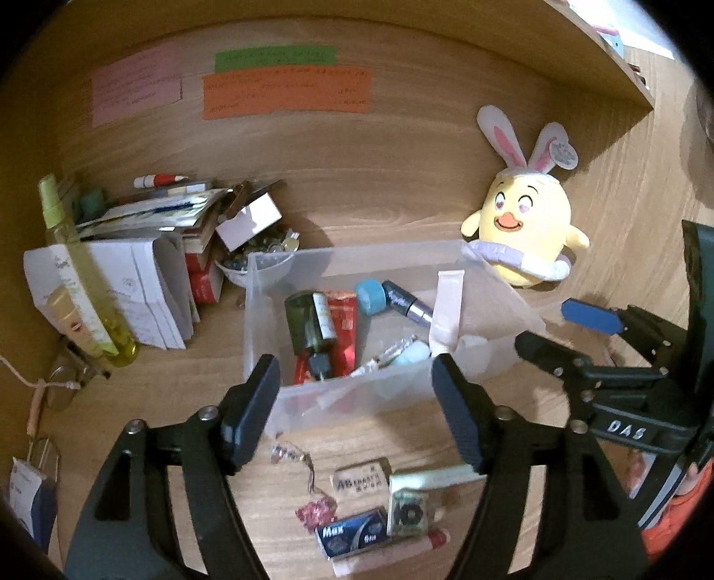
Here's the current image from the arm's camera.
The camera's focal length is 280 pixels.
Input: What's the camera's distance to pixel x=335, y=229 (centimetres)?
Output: 39.9 centimetres
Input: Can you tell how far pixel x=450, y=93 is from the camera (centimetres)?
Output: 30.1 centimetres
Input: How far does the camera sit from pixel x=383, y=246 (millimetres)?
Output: 300 millimetres
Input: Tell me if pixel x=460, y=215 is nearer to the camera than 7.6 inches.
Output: no
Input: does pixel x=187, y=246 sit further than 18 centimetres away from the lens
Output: yes
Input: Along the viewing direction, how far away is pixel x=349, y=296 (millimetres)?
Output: 293 millimetres
